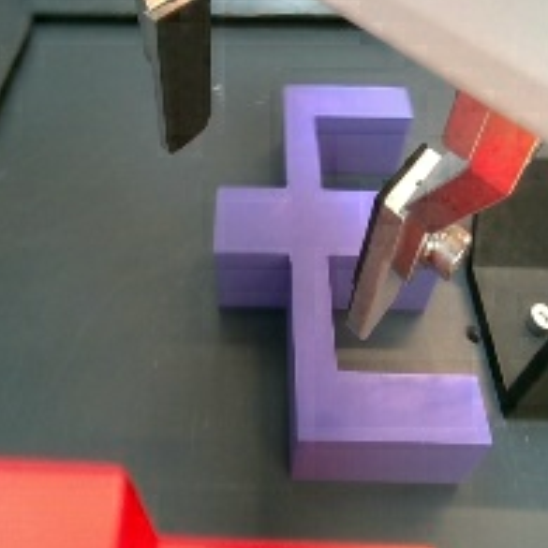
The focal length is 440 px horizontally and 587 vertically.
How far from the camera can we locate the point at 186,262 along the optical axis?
0.22 metres

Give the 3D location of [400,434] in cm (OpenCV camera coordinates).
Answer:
(4.3, 4.2, 15.4)

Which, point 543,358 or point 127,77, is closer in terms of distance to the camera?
point 543,358

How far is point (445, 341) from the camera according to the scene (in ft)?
0.69

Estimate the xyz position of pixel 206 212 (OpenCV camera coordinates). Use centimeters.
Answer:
(-3.7, -2.5, 24.1)

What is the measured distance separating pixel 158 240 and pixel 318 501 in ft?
0.41

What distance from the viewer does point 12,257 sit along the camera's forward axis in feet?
0.72

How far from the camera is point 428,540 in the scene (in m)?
0.17

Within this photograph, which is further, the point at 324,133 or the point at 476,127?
the point at 324,133

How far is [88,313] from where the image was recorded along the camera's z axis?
0.672ft

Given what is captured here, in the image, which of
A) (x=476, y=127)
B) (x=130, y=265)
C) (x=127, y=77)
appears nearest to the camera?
(x=476, y=127)

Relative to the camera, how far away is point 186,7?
0.14m

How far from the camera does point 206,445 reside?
0.18 m

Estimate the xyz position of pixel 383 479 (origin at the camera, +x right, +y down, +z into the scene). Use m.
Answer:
(0.043, 0.061, 0.174)

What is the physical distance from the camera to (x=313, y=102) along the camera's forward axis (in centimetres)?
24.2

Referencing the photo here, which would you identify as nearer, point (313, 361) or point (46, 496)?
point (46, 496)

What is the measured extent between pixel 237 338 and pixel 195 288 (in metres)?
0.03

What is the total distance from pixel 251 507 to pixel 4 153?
21.6 centimetres

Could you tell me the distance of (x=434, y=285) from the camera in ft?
0.68

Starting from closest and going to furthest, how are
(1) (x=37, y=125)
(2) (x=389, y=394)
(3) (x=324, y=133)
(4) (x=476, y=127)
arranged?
(4) (x=476, y=127)
(2) (x=389, y=394)
(3) (x=324, y=133)
(1) (x=37, y=125)

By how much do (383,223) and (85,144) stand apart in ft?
0.69

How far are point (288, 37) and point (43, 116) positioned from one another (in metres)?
0.17
